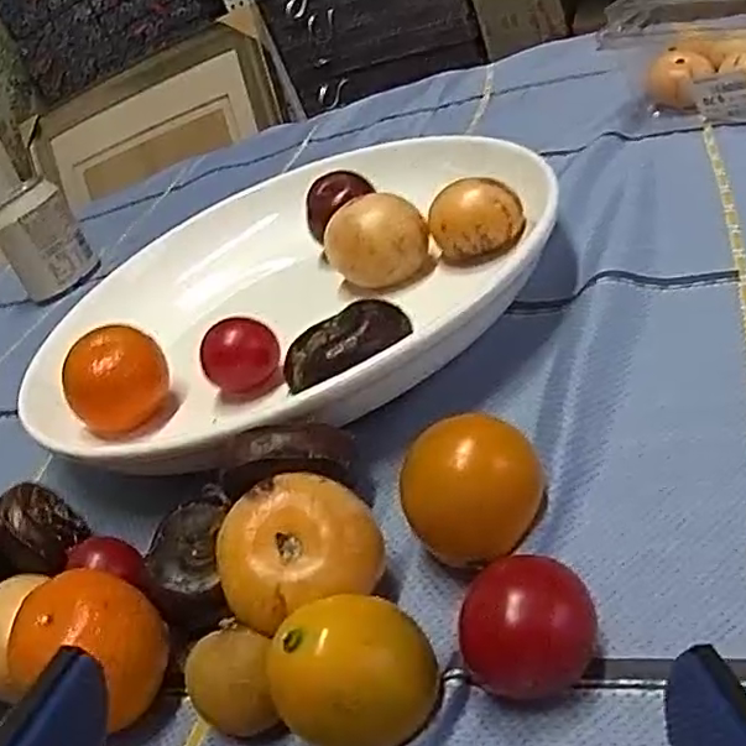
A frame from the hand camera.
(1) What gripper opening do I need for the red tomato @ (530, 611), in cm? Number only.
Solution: 2.9
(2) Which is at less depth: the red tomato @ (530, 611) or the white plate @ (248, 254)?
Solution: red tomato
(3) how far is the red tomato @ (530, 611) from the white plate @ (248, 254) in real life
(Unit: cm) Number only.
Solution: 31.8
